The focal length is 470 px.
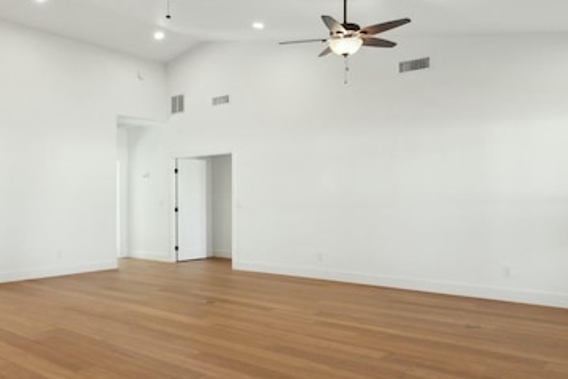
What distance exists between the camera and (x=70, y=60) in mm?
7940

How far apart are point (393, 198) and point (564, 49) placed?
8.88ft

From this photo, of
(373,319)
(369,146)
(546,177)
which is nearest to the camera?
(373,319)

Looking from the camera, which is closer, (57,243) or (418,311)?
(418,311)

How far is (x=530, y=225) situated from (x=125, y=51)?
733cm

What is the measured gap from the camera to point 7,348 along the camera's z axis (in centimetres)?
376

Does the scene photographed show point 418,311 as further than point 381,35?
No

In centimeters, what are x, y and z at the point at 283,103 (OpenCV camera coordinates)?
(-7, -151, 847)

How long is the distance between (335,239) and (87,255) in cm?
441

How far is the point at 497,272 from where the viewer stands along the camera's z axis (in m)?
6.74

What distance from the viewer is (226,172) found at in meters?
10.7

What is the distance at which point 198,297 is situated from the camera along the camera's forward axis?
622 cm

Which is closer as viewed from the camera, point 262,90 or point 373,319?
point 373,319

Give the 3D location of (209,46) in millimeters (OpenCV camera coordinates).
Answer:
(-1531, -2831, 9315)

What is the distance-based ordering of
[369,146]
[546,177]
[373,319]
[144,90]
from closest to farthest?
[373,319]
[546,177]
[369,146]
[144,90]

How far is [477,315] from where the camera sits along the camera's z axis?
19.0 ft

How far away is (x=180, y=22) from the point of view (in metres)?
7.29

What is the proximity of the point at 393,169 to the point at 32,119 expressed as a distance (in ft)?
19.2

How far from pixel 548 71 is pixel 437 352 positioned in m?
4.10

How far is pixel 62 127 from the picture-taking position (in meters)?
7.77

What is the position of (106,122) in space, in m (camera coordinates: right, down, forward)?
(-3.40, -1.28, 8.58)

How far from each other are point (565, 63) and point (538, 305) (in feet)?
9.75

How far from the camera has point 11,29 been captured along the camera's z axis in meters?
7.07
